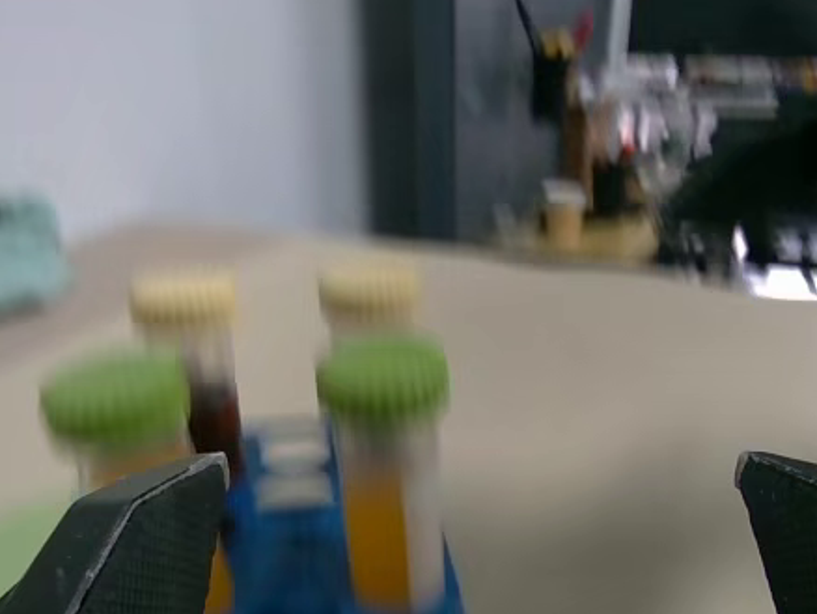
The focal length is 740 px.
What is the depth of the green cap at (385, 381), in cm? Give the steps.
Actual size ≈ 3.2 cm
Endpoints: (317, 390), (449, 373)
Size in the image = √((449 − 317)² + (390 − 373)²) = 133 px
Depth = focal length × actual size ÷ size in the image = 740 × 3.2 ÷ 133 = 17.8 cm
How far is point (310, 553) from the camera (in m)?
0.234
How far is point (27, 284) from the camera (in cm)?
58.0
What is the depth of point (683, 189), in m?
0.201
